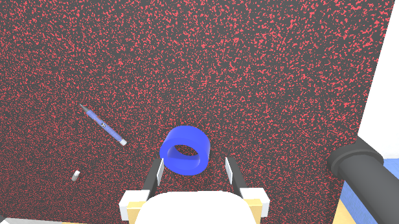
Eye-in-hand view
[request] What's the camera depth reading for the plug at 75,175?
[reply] ~0.524 meters.
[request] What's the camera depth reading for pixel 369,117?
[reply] ~1.088 meters.
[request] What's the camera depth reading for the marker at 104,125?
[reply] ~0.402 meters.
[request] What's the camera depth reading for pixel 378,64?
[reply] ~0.943 meters.
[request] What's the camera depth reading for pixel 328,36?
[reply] ~0.254 meters.
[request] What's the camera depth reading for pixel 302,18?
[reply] ~0.248 meters.
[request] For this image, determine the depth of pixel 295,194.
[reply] ~0.422 meters.
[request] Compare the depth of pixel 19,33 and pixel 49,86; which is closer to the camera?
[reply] Pixel 19,33.
